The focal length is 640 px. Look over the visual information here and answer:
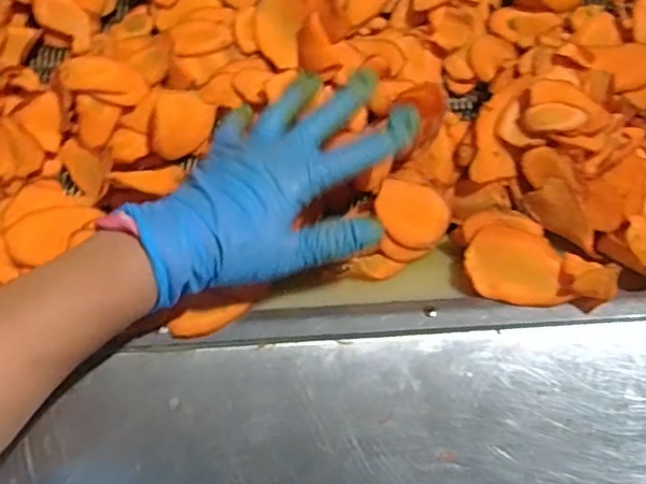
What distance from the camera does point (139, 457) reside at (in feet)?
1.189

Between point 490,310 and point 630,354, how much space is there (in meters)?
0.084

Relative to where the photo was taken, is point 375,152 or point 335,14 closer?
point 375,152

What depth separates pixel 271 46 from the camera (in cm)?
48.1

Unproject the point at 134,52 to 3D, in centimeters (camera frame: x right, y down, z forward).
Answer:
(-14.4, -14.4, 48.3)

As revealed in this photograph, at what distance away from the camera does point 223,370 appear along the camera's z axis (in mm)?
372

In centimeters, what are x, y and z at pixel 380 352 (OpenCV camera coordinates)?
(3.4, 6.5, 37.3)

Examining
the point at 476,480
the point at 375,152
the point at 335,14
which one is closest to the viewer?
the point at 476,480

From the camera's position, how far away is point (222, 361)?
37.4 cm

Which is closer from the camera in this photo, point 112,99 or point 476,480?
point 476,480

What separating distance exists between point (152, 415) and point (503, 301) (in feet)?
0.716

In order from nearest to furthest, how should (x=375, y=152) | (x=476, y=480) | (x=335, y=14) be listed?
(x=476, y=480) → (x=375, y=152) → (x=335, y=14)

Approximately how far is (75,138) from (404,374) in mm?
292

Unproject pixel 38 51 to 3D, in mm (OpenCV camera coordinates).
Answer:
(-223, -149, 497)

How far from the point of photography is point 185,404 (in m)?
0.368

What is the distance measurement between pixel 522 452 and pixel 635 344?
95 mm

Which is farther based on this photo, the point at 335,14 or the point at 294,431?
the point at 335,14

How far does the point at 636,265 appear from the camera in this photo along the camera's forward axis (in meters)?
0.385

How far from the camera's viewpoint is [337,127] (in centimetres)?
40.5

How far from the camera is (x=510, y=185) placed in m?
0.426

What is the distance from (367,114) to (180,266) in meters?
0.202

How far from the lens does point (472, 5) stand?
0.494 metres

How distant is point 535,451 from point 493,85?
25.5 centimetres
